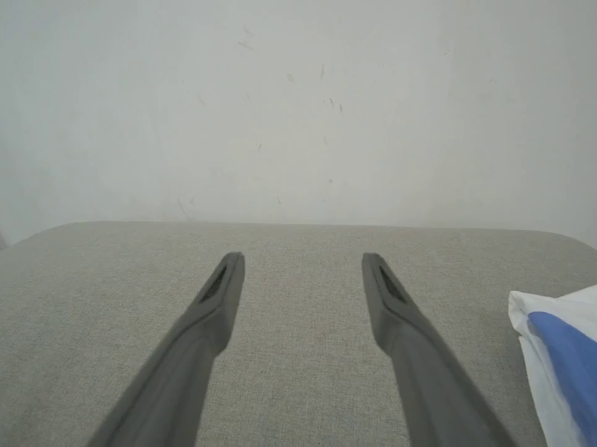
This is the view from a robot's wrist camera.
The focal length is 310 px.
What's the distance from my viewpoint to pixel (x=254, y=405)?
25.4cm.
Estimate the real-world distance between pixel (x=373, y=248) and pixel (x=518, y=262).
19.9cm.
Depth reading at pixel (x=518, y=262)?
41.3cm.
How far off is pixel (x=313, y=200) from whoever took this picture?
70.9cm.
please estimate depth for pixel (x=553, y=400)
20.9cm.
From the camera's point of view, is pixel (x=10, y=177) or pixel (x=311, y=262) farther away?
Pixel (x=10, y=177).
